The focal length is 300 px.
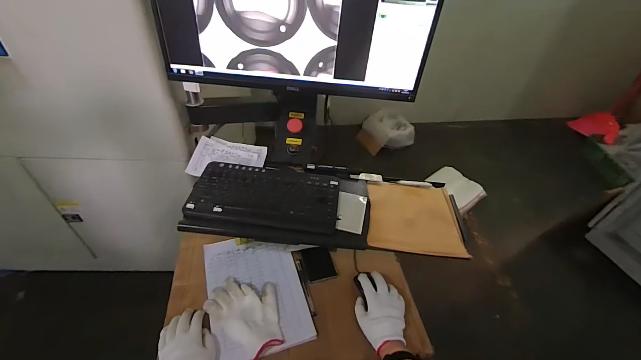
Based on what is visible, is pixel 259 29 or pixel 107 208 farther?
pixel 107 208

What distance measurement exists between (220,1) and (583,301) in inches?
78.54

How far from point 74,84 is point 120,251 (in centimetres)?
65.1

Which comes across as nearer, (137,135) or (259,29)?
(259,29)

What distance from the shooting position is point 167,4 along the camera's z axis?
567 mm

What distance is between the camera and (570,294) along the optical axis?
155.3 centimetres

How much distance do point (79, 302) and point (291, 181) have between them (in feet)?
5.487

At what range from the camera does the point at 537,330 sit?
5.603ft

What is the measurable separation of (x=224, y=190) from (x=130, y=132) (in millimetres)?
605

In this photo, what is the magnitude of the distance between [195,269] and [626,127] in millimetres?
2496

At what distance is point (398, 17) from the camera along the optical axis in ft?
1.900

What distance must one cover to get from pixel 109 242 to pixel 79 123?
491 millimetres

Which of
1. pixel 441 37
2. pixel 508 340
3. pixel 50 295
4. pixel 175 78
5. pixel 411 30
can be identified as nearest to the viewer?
pixel 411 30

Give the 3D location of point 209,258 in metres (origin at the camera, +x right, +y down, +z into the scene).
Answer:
(-0.275, 0.195, 0.744)

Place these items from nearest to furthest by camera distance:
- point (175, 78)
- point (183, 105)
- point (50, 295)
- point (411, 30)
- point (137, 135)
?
1. point (411, 30)
2. point (175, 78)
3. point (183, 105)
4. point (137, 135)
5. point (50, 295)

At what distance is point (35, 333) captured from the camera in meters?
1.447

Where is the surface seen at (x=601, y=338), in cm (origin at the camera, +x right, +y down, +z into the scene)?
(135.1, 75.9, 144.2)

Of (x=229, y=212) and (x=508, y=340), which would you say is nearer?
(x=229, y=212)

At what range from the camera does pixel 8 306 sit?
1.365m

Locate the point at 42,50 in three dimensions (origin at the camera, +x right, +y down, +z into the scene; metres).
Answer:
(-0.677, -0.314, 0.730)

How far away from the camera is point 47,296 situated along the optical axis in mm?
1478

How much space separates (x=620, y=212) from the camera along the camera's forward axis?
4.232ft

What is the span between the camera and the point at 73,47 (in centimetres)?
78.6
